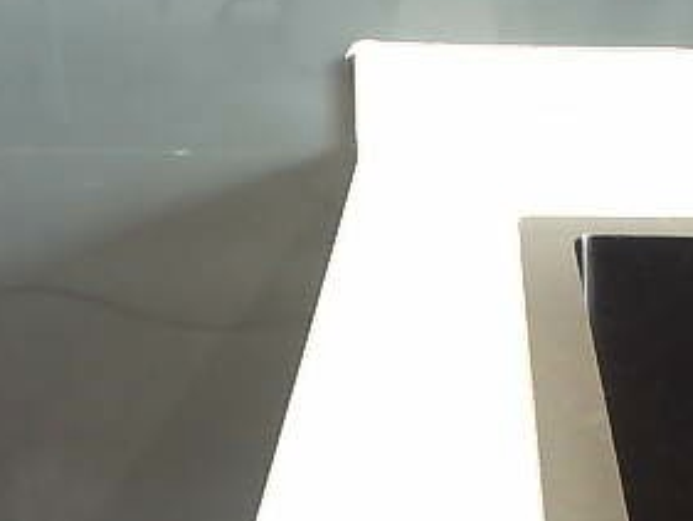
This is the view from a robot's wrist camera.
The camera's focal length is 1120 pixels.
Q: I'd like to know which is nearer the camera: the surface at <134, 40> or the surface at <366, 314>.
(A) the surface at <366, 314>
(B) the surface at <134, 40>
A: (A) the surface at <366, 314>
Q: What's the depth to the surface at <595, 198>?
(A) 101.6 cm
(B) 54.7 cm
(C) 29.4 cm
(D) 15.8 cm
A: (B) 54.7 cm
Q: How far is the surface at <134, 504> from where the picture was taken?
(A) 76.8 cm
(B) 157.4 cm
(C) 660.6 cm
(D) 322.4 cm
A: (A) 76.8 cm
Q: what depth is the surface at <440, 270> at
(A) 47.1 cm
(B) 32.2 cm
A: (A) 47.1 cm
Q: Distance of the surface at <371, 391> from the lens?
(A) 37.7 cm
(B) 81.3 cm
A: (A) 37.7 cm
Q: Camera distance of the surface at <186, 134>?
(A) 118.4 cm
(B) 65.9 cm
A: (B) 65.9 cm
Q: How much is the distance from the surface at <134, 40> to the surface at <440, 270>?
(A) 53.5 cm
(B) 26.2 cm
(C) 12.8 cm
A: (B) 26.2 cm
Q: how far is it the surface at <371, 391> to the surface at <186, 134>
(A) 18.8 cm
(B) 6.4 cm
(C) 11.0 cm
(D) 32.1 cm
A: (D) 32.1 cm
